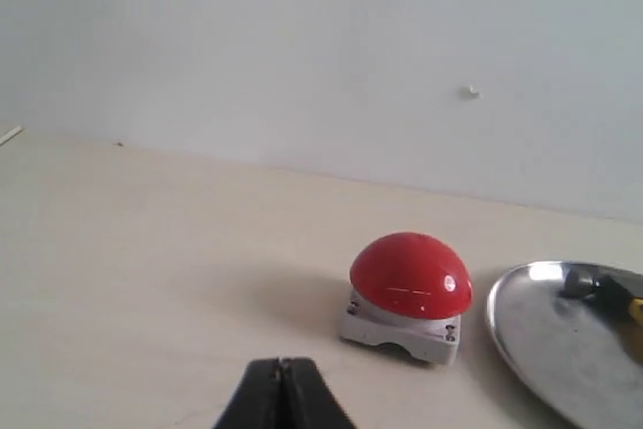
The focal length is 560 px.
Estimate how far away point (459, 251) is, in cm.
56.1
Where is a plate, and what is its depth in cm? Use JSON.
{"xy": [550, 344], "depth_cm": 43.5}
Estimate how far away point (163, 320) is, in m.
0.42
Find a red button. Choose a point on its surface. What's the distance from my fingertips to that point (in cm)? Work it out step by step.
Where the fingertips would meet: at (281, 400), depth ≈ 12.0 cm
Red button: at (410, 277), depth ≈ 35.3 cm
Forward = object depth - fingertip depth = 35.3 - 12.0 = 23.3 cm
Right of the fingertips ≈ 8.4 cm
Down from the fingertips ≈ -1.5 cm
Straight-line distance = sqrt(forward^2 + right^2 + down^2) = sqrt(23.3^2 + 8.4^2 + (-1.5)^2) = 24.8 cm
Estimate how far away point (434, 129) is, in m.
0.63
